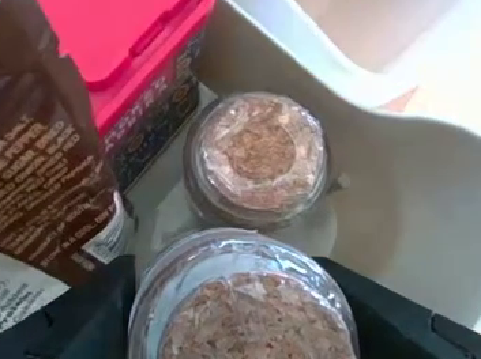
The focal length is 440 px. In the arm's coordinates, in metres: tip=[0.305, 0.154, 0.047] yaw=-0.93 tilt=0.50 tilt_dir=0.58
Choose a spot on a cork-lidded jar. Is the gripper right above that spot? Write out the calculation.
Cork-lidded jar: pixel (247, 342)
Where the gripper would land: (220, 275)
Gap right in the image ~ -0.002 m
Gap up in the image ~ -0.009 m
Image right, in the arm's axes = (cos(yaw), sin(yaw)) = (cos(-0.93), sin(-0.93)) = (0.598, -0.802)
Image up, in the arm's axes = (-sin(yaw), cos(yaw)) = (0.802, 0.598)
Move = gap right * image right + gap up * image up = -0.002 * (0.598, -0.802) + (-0.009) * (0.802, 0.598) = (-0.008, -0.004) m
Target = tip + move = (0.305, 0.154) + (-0.008, -0.004) = (0.297, 0.150) m
Distance to move = sqrt((-0.008)**2 + (-0.004)**2) = 0.009 m
Lined up (within 0.02 m)? 0.009 < 0.02, so yes
